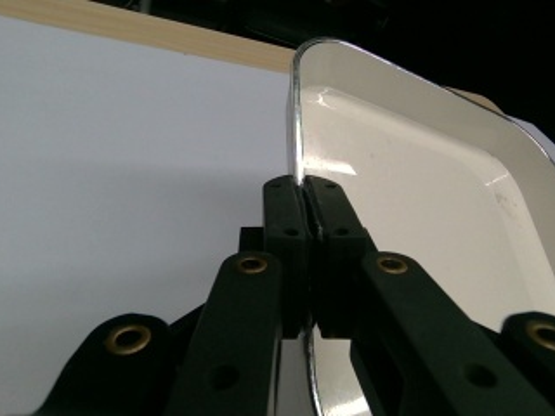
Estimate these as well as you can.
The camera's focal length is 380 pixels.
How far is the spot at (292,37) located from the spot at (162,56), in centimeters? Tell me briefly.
Close to 86 cm.
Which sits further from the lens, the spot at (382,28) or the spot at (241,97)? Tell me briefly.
The spot at (382,28), it's more distant.
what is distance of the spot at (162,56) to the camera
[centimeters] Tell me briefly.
32 cm from the camera.
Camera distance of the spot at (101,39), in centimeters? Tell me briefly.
31 cm.
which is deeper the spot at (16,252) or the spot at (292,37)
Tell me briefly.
The spot at (292,37) is the farther one.
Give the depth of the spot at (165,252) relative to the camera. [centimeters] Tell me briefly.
The camera is 20 cm from the spot at (165,252).
